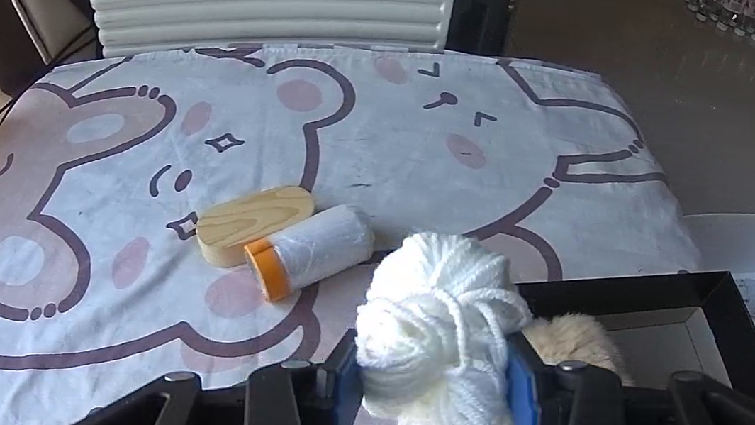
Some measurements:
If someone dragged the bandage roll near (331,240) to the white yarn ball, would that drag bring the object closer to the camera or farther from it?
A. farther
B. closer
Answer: B. closer
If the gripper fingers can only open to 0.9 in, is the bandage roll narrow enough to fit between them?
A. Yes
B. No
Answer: B. No
